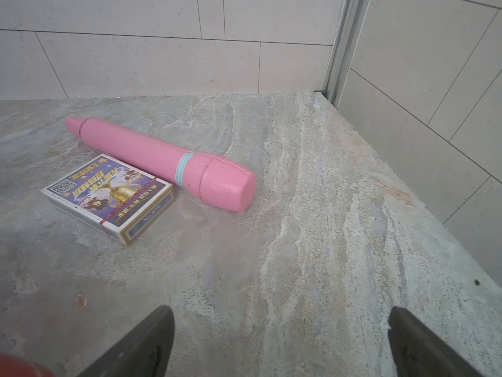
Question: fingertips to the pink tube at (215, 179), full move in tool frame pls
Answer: left 5.8 cm / up 0.7 cm / forward 11.6 cm

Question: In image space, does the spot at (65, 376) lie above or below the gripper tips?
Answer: below

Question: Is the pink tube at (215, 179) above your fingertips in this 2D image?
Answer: yes

